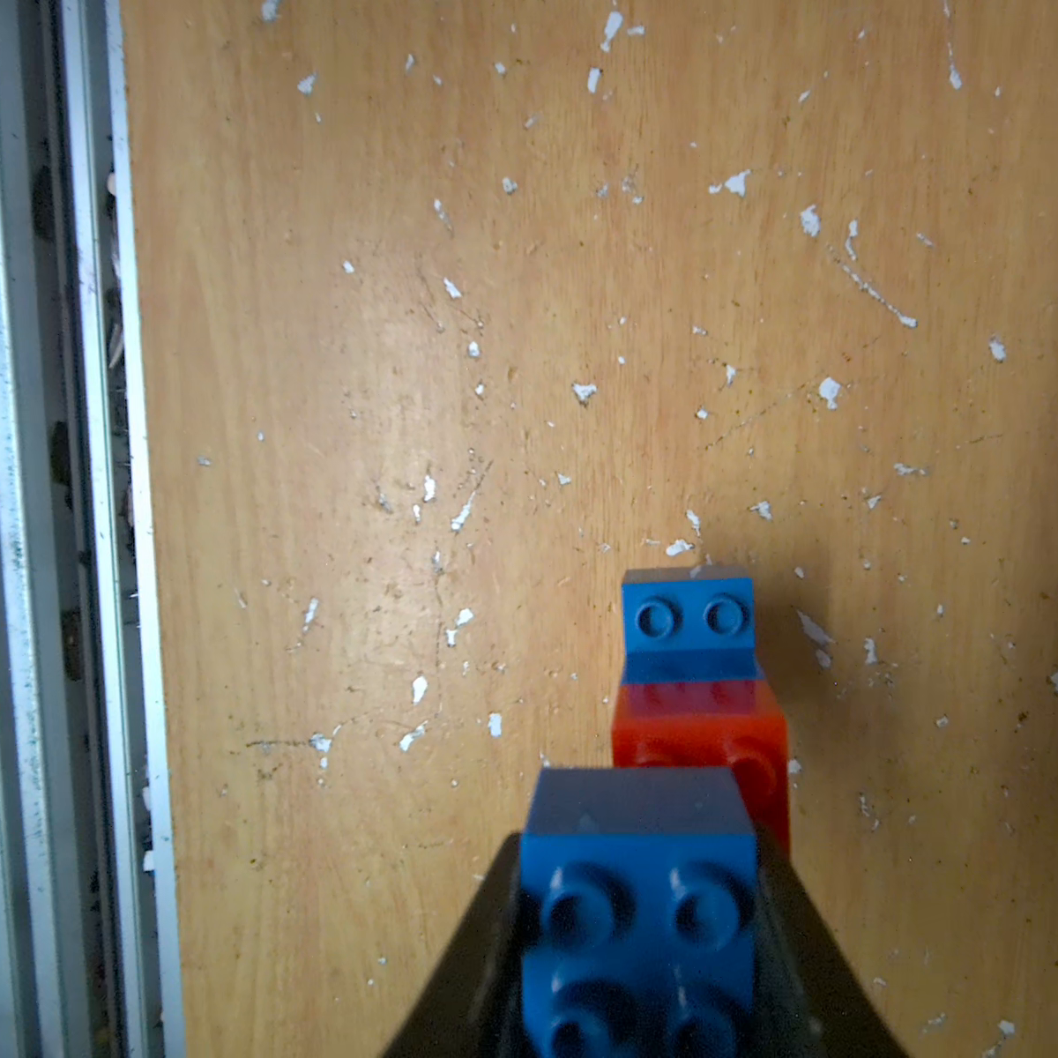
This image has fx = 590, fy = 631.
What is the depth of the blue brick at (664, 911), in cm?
7.3
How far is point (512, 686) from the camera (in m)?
0.207
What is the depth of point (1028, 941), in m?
0.204
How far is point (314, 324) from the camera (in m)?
0.198
